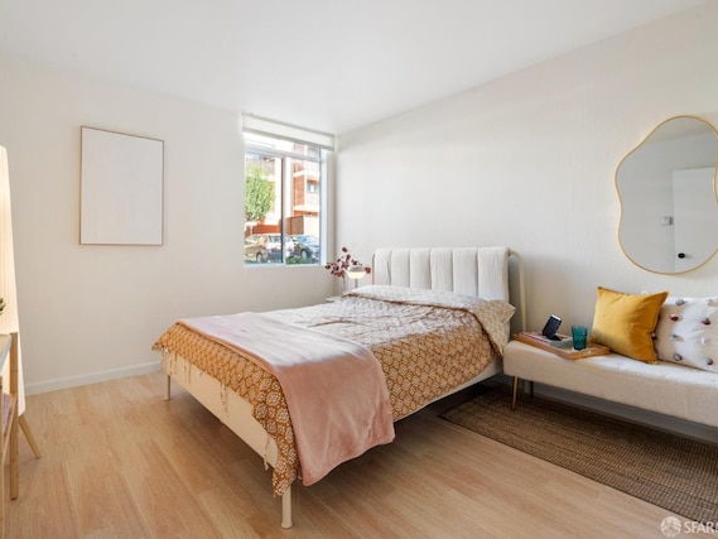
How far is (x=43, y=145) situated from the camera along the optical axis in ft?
9.23

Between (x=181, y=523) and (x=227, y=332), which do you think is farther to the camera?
(x=227, y=332)

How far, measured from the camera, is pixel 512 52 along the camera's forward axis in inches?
112

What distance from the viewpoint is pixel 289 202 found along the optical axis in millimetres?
4518

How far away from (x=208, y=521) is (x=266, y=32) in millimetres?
2844

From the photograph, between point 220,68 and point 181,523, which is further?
point 220,68

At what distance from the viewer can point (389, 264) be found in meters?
3.96

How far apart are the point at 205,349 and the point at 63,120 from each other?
237 cm

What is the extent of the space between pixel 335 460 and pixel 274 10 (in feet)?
8.41

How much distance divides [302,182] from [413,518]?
3.86 metres

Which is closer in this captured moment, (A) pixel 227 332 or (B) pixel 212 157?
(A) pixel 227 332

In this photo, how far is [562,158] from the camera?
2915 mm

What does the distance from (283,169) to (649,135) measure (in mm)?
3438

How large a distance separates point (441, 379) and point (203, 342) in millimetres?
1450

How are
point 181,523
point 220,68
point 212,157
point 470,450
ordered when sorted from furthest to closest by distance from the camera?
point 212,157
point 220,68
point 470,450
point 181,523

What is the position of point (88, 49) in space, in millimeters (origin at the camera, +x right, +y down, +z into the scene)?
(-1989, -1616, 2622)

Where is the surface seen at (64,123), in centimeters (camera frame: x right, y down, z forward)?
(-240, -120, 290)

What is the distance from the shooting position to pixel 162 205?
3.37 m

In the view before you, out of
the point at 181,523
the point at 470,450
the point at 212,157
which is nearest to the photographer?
the point at 181,523

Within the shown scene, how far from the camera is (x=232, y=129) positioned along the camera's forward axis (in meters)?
3.84

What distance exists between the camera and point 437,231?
12.2 feet

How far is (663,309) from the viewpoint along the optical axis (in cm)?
232

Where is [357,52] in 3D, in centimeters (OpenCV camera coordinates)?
(-1, -163, 277)
